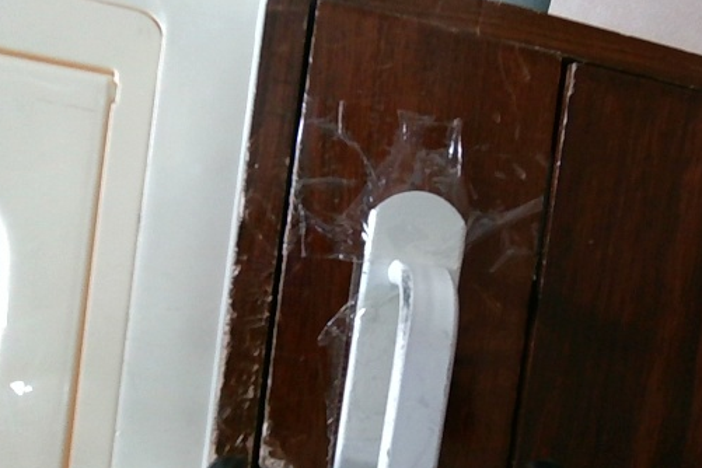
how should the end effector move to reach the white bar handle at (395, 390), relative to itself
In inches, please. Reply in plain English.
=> To get to the white bar handle at (395, 390): 0.2 inches right, 1.0 inches up and 0.9 inches back.
